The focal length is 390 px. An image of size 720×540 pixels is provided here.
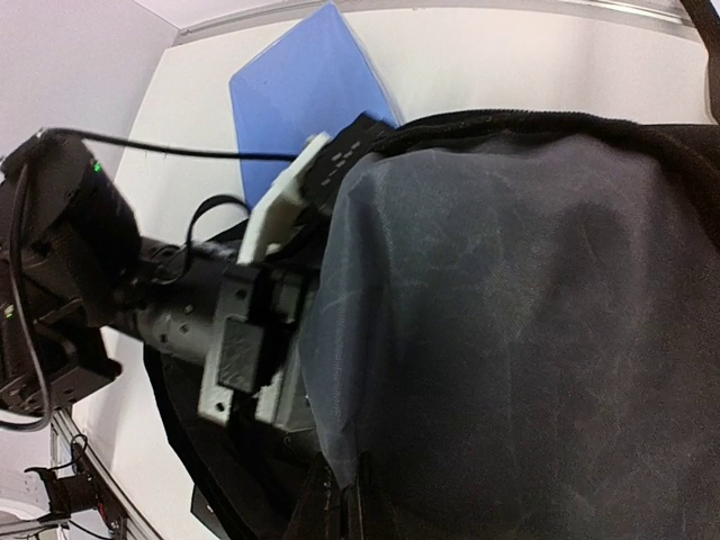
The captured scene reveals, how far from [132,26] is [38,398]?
2.069 ft

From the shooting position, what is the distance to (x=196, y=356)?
165mm

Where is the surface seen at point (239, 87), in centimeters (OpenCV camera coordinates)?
(-13.6, -22.1, 41.7)

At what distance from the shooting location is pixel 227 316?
0.138 metres

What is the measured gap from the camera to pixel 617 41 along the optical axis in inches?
8.67

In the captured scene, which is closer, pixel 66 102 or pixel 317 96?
pixel 317 96

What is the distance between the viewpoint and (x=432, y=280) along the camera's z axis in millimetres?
143

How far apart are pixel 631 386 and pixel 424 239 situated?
0.109m

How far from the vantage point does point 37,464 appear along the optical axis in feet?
1.767

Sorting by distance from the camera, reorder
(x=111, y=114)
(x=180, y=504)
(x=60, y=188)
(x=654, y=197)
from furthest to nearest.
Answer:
1. (x=111, y=114)
2. (x=180, y=504)
3. (x=654, y=197)
4. (x=60, y=188)

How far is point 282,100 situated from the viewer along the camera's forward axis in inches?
14.71

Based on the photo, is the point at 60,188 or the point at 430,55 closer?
the point at 60,188

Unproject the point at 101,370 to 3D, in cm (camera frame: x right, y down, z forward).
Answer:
(-13.3, 5.3, 17.3)

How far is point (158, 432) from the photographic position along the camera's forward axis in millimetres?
420

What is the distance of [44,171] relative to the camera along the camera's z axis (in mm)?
114

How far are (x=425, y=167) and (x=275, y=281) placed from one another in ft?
0.242

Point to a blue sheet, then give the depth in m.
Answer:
(303, 89), 0.362 m

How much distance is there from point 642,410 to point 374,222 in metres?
0.139
